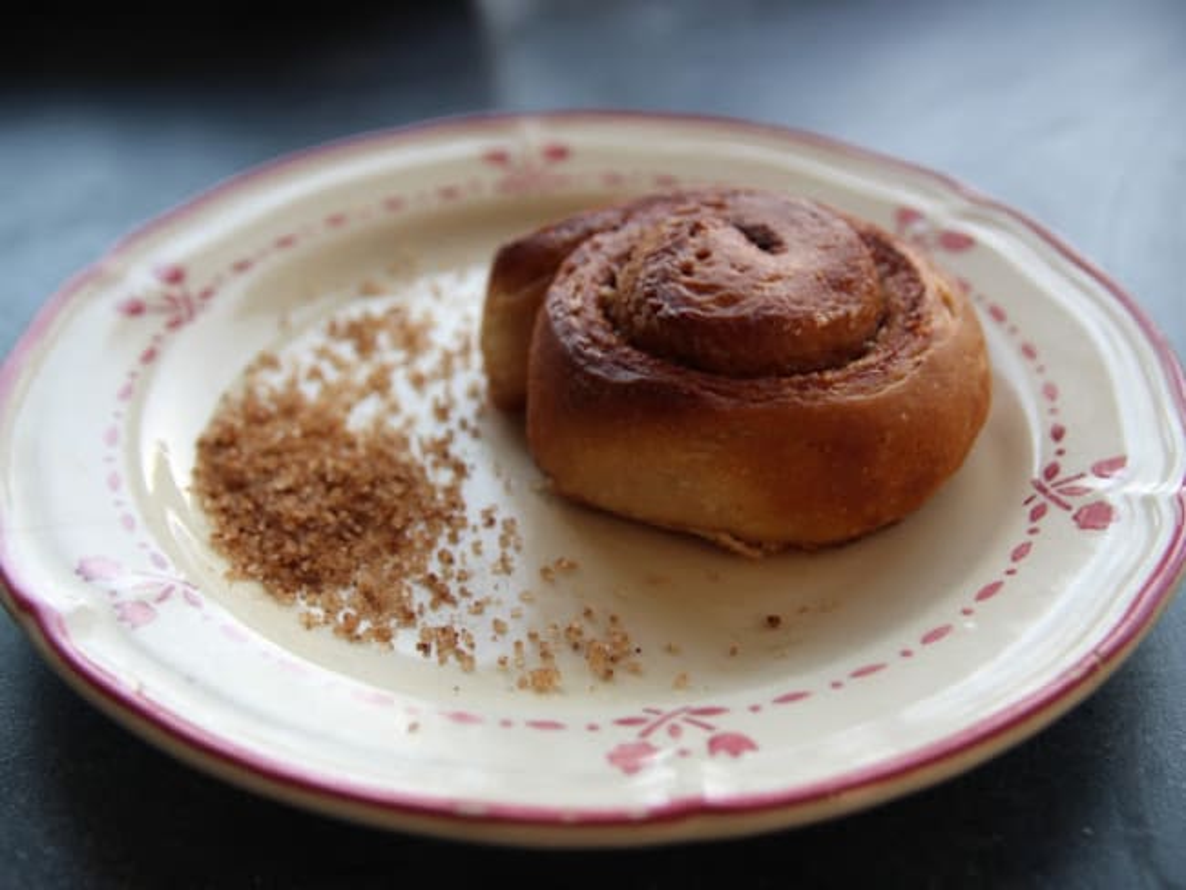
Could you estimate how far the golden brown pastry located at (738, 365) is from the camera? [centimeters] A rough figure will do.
30 centimeters
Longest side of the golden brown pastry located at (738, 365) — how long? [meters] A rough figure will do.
0.08 meters
